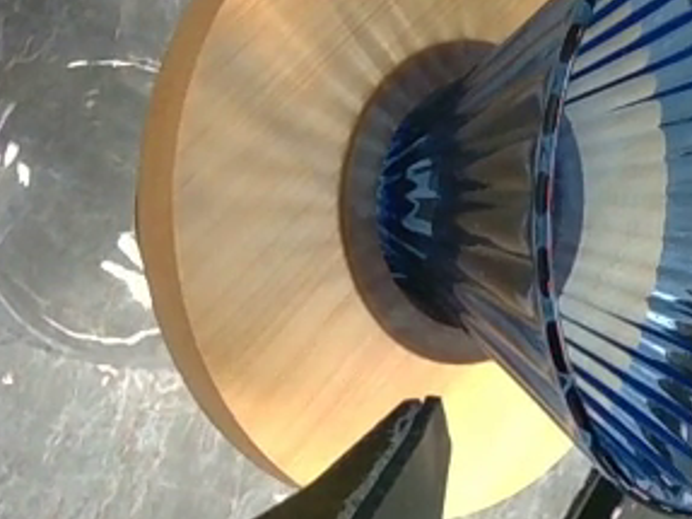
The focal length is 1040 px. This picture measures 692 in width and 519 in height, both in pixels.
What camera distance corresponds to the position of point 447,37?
18.9 centimetres

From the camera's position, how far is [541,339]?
0.434 feet

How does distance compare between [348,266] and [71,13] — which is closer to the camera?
[348,266]

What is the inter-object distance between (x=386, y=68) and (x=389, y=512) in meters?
0.098

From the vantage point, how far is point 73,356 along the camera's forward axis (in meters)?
0.309

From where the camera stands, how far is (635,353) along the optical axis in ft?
0.644

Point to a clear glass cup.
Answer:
(44, 240)

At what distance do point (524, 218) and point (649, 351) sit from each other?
0.254 feet

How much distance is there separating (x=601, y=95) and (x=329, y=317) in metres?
0.063

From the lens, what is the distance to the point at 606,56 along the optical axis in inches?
7.01

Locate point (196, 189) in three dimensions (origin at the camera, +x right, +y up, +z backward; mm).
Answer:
(-21, 10, -164)

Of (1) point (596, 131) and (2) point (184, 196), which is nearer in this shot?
(2) point (184, 196)

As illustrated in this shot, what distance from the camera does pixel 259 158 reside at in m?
0.169

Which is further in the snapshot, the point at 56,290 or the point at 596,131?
the point at 56,290

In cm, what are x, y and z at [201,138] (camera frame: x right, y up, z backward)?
(-2.0, 1.8, -16.4)

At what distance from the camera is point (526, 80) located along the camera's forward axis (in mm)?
139

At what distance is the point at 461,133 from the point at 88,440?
190 mm

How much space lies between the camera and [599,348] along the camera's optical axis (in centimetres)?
19.8
